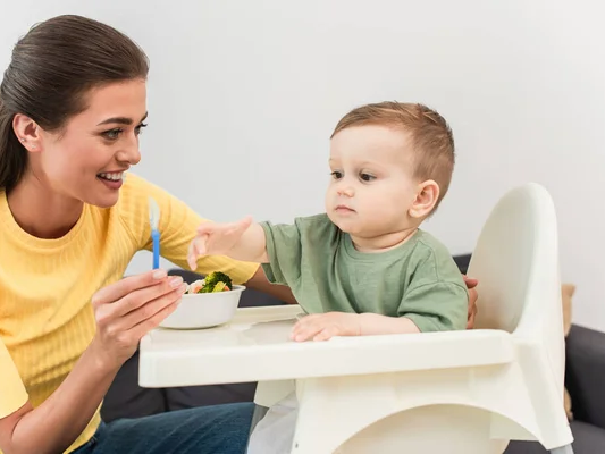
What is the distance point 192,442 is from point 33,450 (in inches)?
11.2

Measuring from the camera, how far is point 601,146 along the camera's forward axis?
2.32 metres

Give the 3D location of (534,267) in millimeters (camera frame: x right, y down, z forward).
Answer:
(282, 49, 941)

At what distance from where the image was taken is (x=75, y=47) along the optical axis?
117cm

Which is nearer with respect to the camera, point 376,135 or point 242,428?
point 376,135

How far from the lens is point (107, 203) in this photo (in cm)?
120

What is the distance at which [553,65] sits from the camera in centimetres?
237

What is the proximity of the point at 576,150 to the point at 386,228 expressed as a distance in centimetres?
153

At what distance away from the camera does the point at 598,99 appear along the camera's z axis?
91.3 inches

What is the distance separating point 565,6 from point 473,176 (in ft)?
1.90

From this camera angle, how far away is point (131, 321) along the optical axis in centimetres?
97

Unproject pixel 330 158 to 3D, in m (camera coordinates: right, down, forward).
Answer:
(0.04, -0.09, 1.06)

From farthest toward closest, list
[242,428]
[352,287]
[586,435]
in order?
[586,435] → [242,428] → [352,287]

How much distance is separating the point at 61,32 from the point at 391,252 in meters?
0.61

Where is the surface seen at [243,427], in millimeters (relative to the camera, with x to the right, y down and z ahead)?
(-100, 339, 1318)

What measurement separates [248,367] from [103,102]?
1.88ft

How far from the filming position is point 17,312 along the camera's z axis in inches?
48.6

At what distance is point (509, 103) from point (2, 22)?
4.89 ft

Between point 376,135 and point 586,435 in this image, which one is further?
point 586,435

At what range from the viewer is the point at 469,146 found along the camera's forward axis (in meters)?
2.44

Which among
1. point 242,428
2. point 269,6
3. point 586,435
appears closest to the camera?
point 242,428

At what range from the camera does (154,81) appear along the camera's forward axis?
2207 mm

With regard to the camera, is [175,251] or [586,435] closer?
[175,251]
